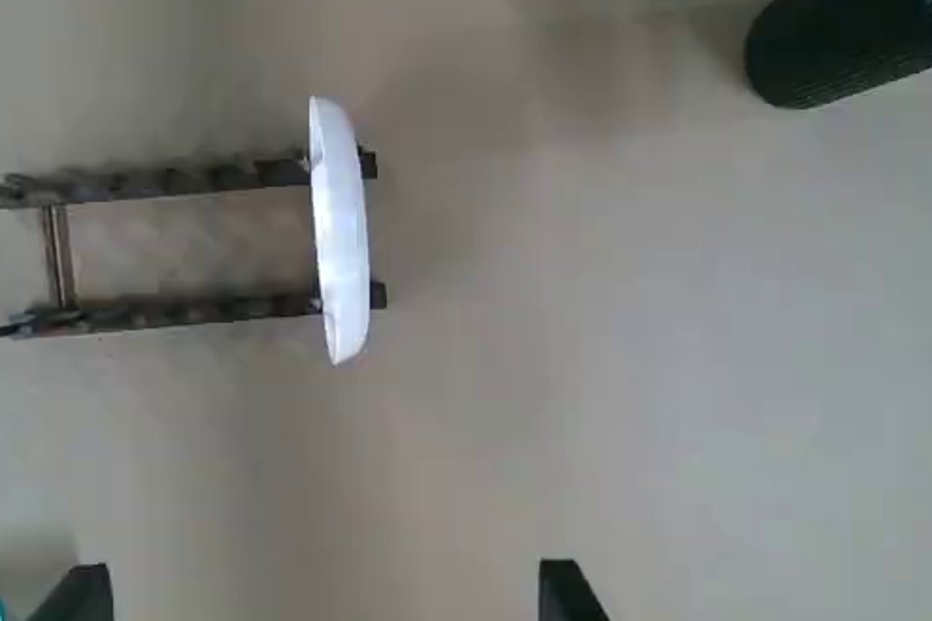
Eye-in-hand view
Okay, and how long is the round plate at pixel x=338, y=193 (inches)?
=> about 6.5 inches
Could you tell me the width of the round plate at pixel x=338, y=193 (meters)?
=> about 0.029 meters
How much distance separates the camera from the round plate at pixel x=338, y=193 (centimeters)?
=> about 43.5 centimeters
